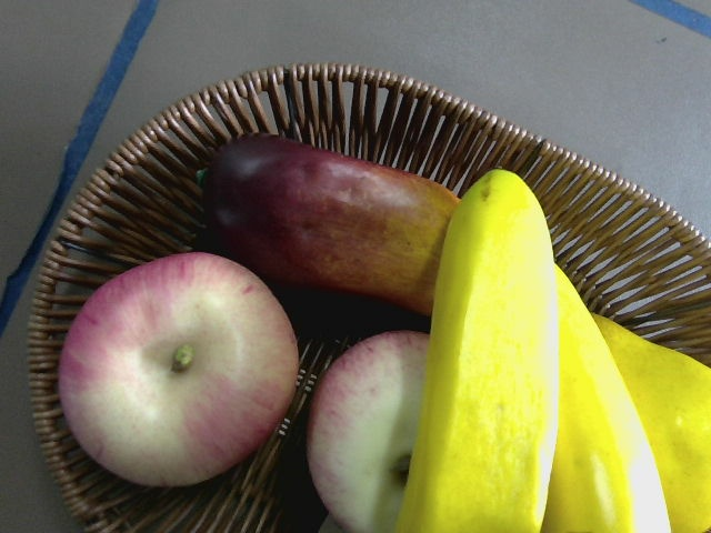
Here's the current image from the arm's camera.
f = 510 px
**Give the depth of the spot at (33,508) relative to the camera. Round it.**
Roughly 24 centimeters.

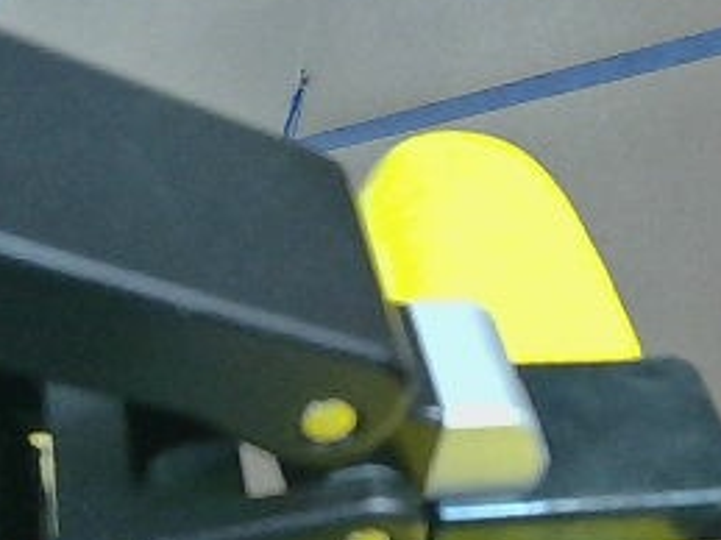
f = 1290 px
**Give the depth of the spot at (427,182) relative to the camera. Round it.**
Roughly 18 centimeters.

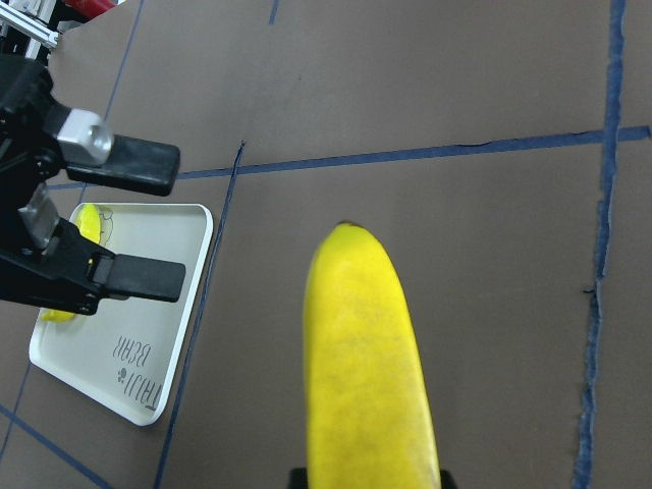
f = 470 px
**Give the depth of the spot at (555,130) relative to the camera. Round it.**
Roughly 36 centimeters.

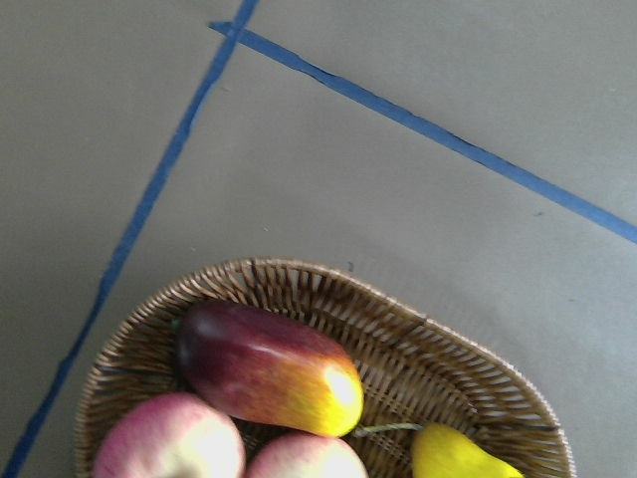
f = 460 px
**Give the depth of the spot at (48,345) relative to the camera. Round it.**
Roughly 32 centimeters.

